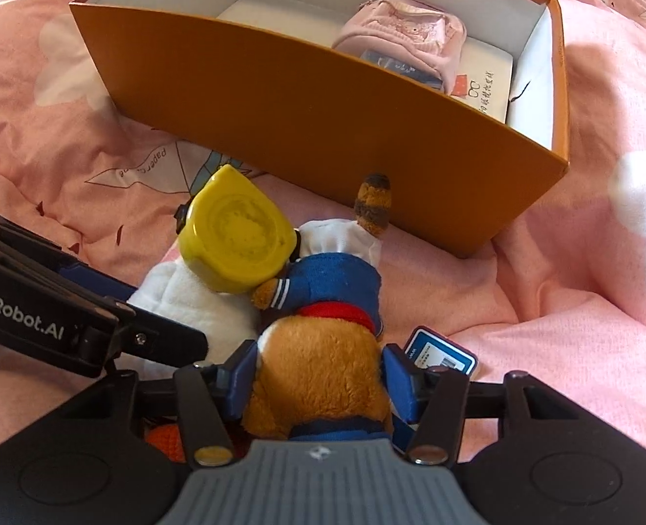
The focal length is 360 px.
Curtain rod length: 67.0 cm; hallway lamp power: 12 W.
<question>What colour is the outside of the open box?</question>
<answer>The outside of the box is orange-brown.</answer>
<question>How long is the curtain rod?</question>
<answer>67.0 cm</answer>
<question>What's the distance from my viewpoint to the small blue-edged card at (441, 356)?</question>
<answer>~6.6 in</answer>
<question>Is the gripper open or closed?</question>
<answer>Partly open, around a plush toy</answer>
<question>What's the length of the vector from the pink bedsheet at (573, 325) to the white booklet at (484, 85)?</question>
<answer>~7.8 in</answer>
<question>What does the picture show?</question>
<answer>A robot gripper is around a plush toy on a pink bedsheet, with a yellow object, an open box and another robot arm nearby.</answer>
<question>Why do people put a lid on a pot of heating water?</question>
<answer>A lid keeps heat in, so the water boils sooner.</answer>
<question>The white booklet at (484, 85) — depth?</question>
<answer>~9.9 in</answer>
